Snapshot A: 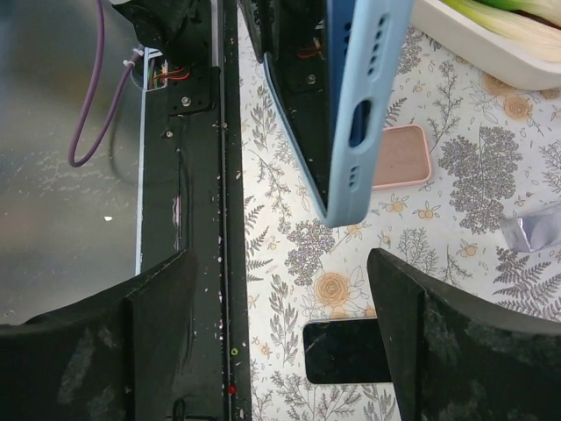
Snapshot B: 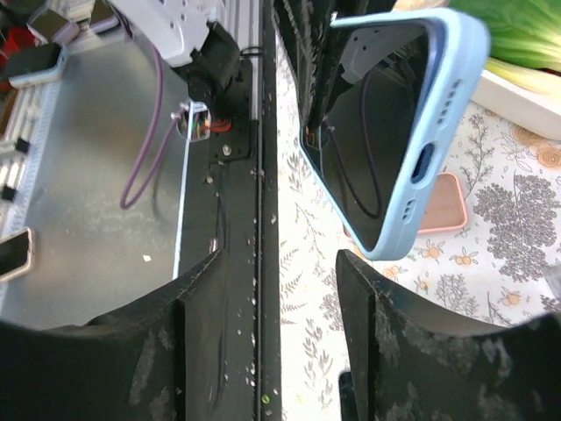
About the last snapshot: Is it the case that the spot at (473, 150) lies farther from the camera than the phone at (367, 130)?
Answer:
yes
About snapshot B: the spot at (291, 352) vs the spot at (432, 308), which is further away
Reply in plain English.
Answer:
Farther: the spot at (291, 352)
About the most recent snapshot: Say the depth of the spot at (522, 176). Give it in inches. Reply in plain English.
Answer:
Roughly 16.3 inches.
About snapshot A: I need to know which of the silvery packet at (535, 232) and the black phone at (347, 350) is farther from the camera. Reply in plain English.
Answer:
The black phone.
